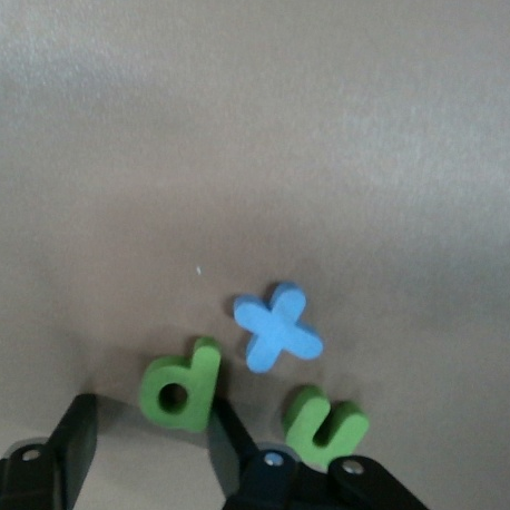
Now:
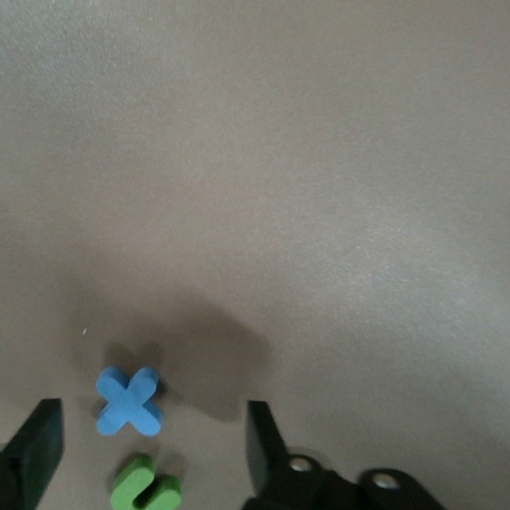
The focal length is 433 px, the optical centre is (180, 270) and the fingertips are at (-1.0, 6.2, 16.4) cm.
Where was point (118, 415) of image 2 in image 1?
[270, 345]
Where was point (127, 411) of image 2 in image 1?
[279, 337]
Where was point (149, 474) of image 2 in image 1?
[324, 404]
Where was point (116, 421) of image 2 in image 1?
[269, 353]
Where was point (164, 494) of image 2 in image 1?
[347, 422]
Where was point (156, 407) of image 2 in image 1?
[311, 323]
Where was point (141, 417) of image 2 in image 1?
[297, 338]
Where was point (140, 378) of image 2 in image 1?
[284, 293]
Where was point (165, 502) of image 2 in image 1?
[351, 430]
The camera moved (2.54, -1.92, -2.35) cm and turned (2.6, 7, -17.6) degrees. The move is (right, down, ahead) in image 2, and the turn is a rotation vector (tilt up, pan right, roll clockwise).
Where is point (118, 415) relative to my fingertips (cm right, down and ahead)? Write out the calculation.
Same point in image 1: (270, 345)
Lens distortion: small
Corrected for the turn = (270, 345) rotated by (-2.6, -7, 17.6) degrees = (188, 380)
Parallax in x = 188 - 118 = 70 px
Pixels from centre = 188 - 180 = 8 px
Depth = (focal length * move right - pixels from centre * move ahead) / parallax = (433 * 2.54 - 8 * (-2.35)) / 70 = (1099.82 - (-18.8)) / 70 = 1118.62 / 70 = 16.0 cm
Right of the camera = (x - centre x) * depth / focal length = (118 - 180) * 16.0 / 433 = -2.3 cm
Down from the camera = (y - centre y) * depth / focal length = (415 - 270) * 16.0 / 433 = 5.4 cm
From the fingertips = (right, down, depth) - fingertips = (-2.3, 5.4, 16.0) - (-1.0, 6.2, 16.4) = (-1.3, -0.8, -0.4) cm
Between the fingers? yes
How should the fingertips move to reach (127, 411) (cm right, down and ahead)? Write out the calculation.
Same point in image 1: (279, 337)
Lens distortion: small
Corrected for the turn = (279, 337) rotated by (-2.6, -7, 17.6) degrees = (199, 374)
Parallax in x = 199 - 127 = 72 px
Pixels from centre = 199 - 180 = 19 px
Depth = (focal length * move right - pixels from centre * move ahead) / parallax = (433 * 2.54 - 19 * (-2.35)) / 72 = (1099.82 - (-44.65)) / 72 = 1144.47 / 72 = 15.9 cm
Right of the camera = (x - centre x) * depth / focal length = (127 - 180) * 15.9 / 433 = -1.9 cm
Down from the camera = (y - centre y) * depth / focal length = (411 - 270) * 15.9 / 433 = 5.2 cm
From the fingertips = (right, down, depth) - fingertips = (-1.9, 5.2, 15.9) - (-1.0, 6.2, 16.4) = (-0.9, -1.0, -0.5) cm
Between the fingers? maybe
